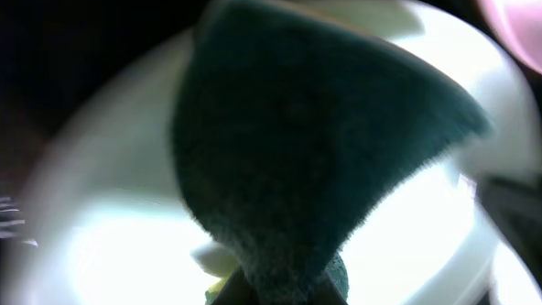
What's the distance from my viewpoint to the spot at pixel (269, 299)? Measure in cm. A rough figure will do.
Close to 7 centimeters.
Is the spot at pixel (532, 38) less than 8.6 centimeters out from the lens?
No.
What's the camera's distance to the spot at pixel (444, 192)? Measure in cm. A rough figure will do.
The depth is 14 centimeters.
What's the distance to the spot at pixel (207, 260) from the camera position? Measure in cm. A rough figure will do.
Its depth is about 12 centimeters.
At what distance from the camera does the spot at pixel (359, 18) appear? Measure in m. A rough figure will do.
The spot at pixel (359, 18) sits about 0.10 meters away.
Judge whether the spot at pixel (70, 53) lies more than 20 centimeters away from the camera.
No.
